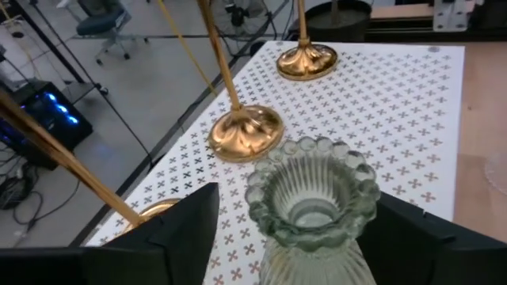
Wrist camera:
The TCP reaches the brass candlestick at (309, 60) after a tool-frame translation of 2 in to the right, 2 in up and 7 in forward.
